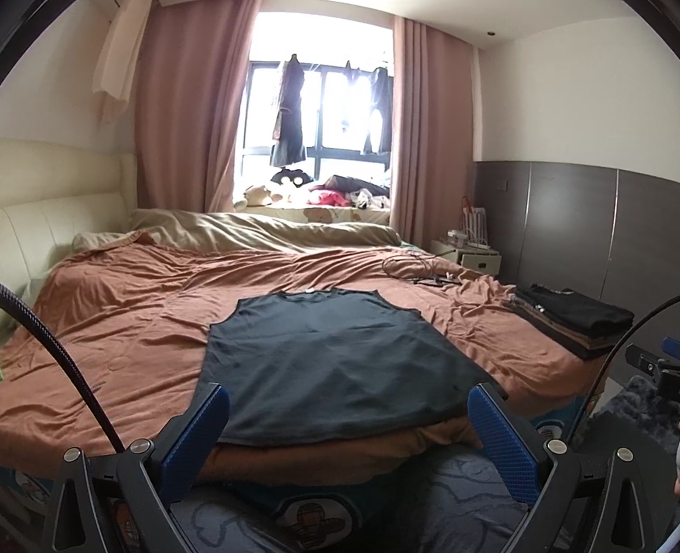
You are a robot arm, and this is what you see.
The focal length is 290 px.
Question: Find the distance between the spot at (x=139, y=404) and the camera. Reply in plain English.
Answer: Its depth is about 32.2 centimeters.

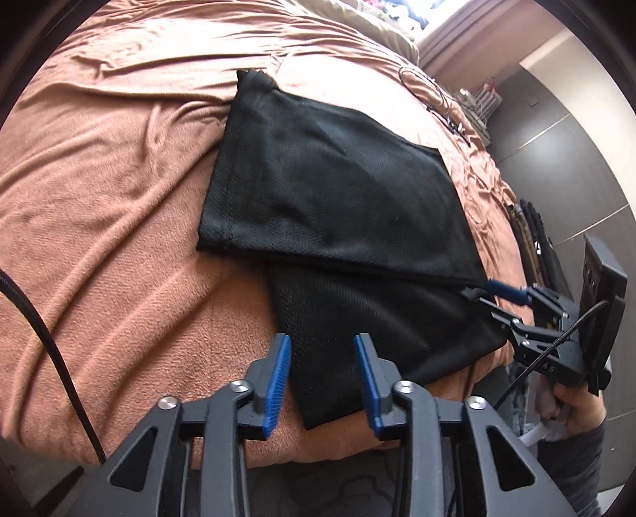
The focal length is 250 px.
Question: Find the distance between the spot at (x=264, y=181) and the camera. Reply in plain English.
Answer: Its depth is about 14.9 centimeters.

